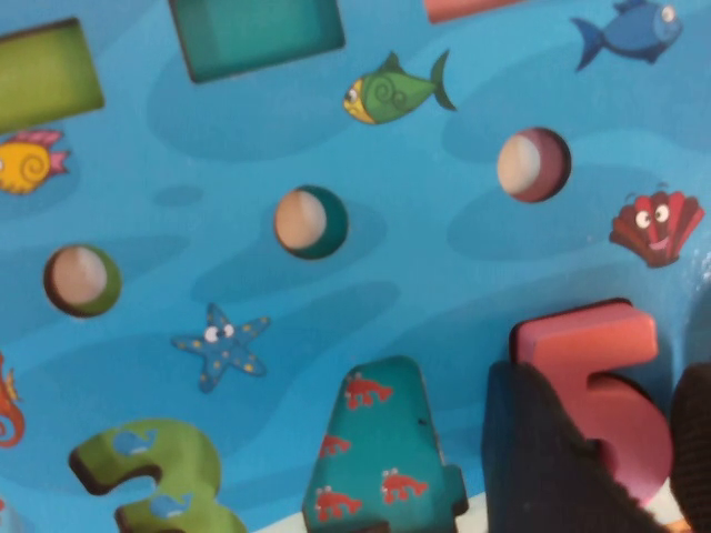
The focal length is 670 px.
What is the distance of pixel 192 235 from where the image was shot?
0.112 metres

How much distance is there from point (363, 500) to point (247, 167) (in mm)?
65

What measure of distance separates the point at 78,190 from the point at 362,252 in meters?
0.047

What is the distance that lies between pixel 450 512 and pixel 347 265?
0.169ft

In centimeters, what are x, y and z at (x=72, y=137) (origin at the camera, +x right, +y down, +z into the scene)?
(-4.5, -2.2, 10.8)

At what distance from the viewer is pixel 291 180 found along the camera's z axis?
0.112 m

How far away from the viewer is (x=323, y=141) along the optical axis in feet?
0.363

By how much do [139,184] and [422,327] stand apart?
53mm

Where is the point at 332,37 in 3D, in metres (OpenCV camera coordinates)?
(-0.004, -0.038, 0.108)

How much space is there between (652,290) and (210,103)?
0.081 m

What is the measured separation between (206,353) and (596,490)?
0.226 ft

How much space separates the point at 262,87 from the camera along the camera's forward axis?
0.108 metres

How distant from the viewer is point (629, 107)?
0.113 m

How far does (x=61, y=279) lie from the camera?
11.4cm

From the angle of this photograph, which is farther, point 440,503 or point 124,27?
point 440,503

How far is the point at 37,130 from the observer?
10.8 centimetres

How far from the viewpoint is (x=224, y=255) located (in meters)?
0.113

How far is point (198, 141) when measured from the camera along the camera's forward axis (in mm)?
109

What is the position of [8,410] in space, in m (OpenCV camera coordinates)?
(-0.060, 0.024, 0.117)
